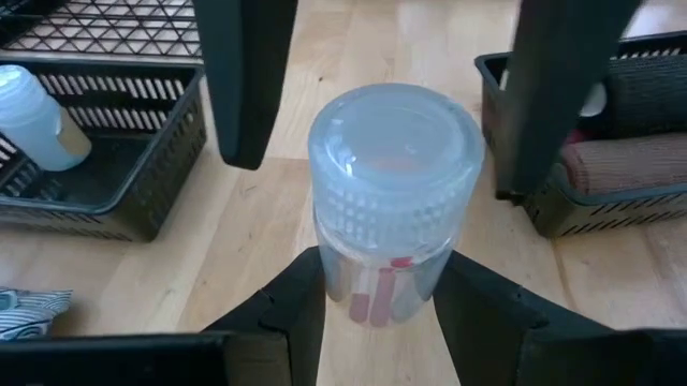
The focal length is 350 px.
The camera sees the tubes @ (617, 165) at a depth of 0.17 metres.
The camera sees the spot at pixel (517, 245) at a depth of 0.19 metres.
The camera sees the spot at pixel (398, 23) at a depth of 0.35 metres.
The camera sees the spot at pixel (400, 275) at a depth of 0.07 metres.
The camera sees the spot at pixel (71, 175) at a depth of 0.23 metres.
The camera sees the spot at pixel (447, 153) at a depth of 0.06 metres.
